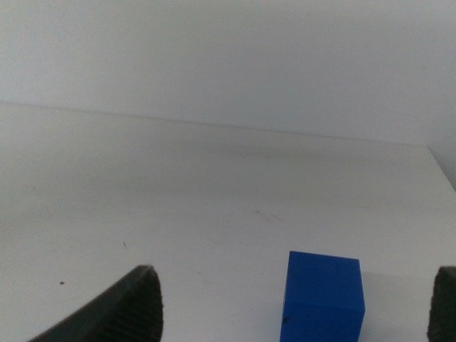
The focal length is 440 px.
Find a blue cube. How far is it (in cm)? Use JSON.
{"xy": [323, 301], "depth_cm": 26.6}
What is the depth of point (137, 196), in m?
0.46
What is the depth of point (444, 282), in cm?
10.9
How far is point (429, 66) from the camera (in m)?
0.60
